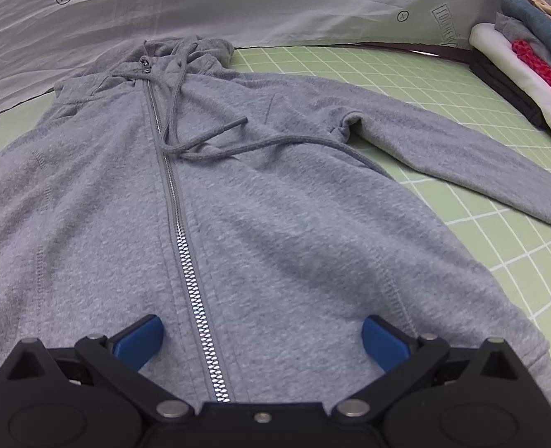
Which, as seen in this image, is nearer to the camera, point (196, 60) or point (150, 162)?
point (150, 162)

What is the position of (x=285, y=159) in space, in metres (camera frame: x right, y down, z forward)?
(0.006, -0.043, 0.204)

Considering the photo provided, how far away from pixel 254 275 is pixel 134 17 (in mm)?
482

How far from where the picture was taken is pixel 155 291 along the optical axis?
0.475 feet

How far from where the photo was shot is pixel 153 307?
0.456 ft

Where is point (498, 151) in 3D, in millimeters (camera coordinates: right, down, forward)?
(259, -89, 284)

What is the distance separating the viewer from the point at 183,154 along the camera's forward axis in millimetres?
216

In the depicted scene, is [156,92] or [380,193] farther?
[156,92]

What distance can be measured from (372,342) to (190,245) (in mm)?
107

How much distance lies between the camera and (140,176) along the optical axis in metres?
0.20

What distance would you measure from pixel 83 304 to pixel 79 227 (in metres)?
0.06

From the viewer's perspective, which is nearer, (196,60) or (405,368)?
(405,368)

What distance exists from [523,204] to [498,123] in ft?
0.68

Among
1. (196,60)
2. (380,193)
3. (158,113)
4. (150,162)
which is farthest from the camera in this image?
(196,60)

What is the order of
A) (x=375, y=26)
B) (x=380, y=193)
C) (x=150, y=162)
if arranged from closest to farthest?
(x=380, y=193)
(x=150, y=162)
(x=375, y=26)

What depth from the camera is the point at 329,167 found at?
0.624 ft

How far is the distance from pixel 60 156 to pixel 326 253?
0.774 ft

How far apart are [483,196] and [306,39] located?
15.68 inches

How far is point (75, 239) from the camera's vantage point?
16.5 cm

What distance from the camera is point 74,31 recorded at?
35.5 centimetres

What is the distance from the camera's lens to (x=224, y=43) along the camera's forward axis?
36.4 cm

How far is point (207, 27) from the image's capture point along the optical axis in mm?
433

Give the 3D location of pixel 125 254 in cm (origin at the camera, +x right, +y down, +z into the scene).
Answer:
(-8.4, 1.6, 15.9)
